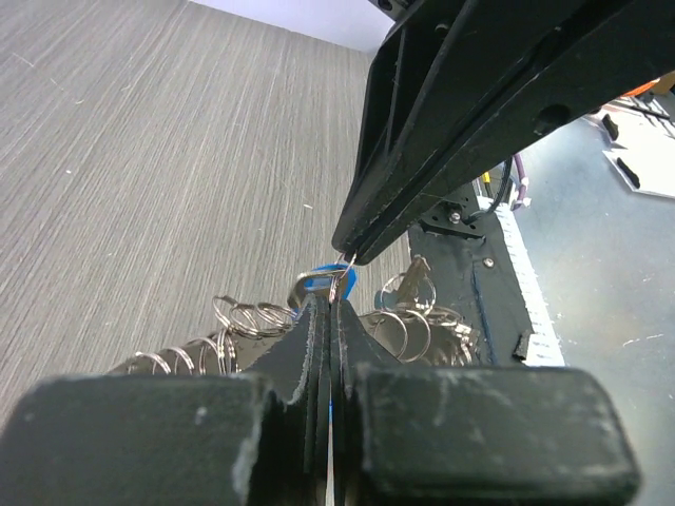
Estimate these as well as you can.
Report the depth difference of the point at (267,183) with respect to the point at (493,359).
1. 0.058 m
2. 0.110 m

1

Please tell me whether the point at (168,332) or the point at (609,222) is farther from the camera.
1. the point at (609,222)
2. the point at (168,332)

1

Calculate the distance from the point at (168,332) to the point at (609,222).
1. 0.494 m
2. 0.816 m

1

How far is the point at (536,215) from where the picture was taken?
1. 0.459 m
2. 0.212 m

1

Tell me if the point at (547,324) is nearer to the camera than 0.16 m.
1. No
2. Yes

1

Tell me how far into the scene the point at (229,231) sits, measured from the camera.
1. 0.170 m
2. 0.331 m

2

